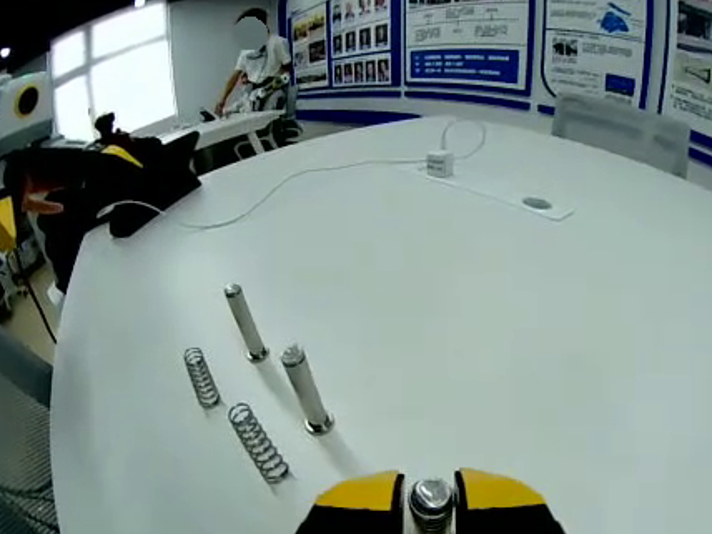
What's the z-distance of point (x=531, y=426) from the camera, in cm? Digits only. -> 16.0
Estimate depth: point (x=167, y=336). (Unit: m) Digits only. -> 0.275
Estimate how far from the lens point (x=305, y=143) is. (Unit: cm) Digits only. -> 89.8
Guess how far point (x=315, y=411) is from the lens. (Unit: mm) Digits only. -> 173
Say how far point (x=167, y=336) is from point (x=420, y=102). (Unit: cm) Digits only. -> 289.8
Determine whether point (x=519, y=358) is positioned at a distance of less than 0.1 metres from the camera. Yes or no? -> no
